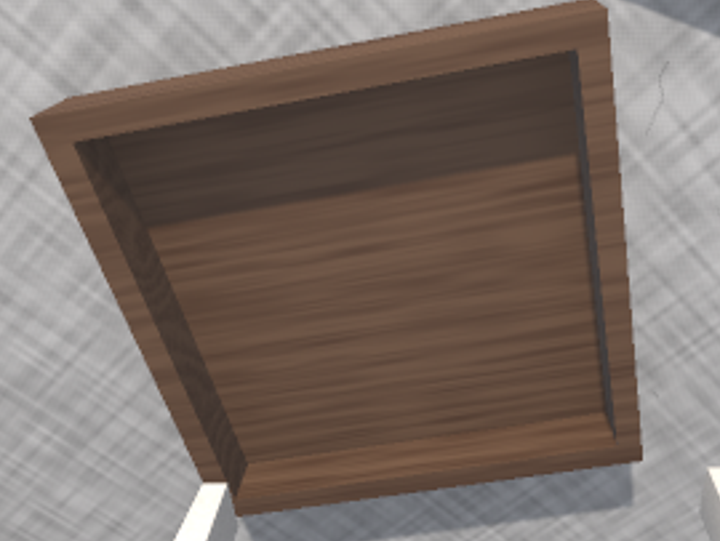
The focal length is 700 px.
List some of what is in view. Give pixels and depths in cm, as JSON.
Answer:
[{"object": "tray", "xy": [372, 257], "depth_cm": 19.6}]

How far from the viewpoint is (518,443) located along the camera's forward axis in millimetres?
212

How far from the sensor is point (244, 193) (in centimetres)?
19.2

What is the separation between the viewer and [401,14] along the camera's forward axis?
167mm

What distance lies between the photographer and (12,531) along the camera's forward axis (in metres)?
0.27

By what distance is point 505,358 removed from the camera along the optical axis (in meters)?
0.21
